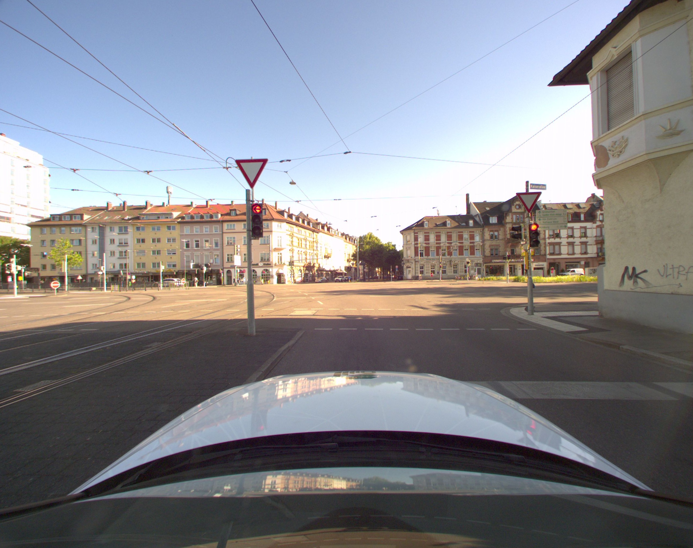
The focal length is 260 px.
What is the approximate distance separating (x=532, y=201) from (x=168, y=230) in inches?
2715

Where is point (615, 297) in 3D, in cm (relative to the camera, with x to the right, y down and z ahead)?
(736, 70, 722)

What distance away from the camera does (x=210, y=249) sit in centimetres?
5829

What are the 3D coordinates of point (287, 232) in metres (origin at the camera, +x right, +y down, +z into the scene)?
(-14.87, -9.17, 60.58)

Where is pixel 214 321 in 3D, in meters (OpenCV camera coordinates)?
(-4.31, 1.54, 8.19)

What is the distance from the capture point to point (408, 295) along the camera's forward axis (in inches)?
656

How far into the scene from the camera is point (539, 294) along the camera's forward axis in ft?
53.2

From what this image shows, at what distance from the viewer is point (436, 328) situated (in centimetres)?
704

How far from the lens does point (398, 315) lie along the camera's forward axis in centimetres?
914

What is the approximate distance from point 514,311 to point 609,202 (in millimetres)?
4394

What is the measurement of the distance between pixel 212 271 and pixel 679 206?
6369cm

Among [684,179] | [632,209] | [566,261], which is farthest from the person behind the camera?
[566,261]

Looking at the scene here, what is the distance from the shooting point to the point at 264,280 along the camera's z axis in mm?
58251

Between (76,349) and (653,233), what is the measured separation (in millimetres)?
13329

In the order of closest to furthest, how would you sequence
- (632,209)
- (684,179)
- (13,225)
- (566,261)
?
1. (684,179)
2. (632,209)
3. (566,261)
4. (13,225)

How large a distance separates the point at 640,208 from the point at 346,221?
15413 millimetres

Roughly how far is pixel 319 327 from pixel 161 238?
6670 centimetres

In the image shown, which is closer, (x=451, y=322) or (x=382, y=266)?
(x=451, y=322)

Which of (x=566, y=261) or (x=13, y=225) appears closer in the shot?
(x=566, y=261)

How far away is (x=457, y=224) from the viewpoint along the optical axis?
5828 cm

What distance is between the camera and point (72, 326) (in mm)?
7966

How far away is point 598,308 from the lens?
7700 millimetres

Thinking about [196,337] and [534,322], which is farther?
[534,322]
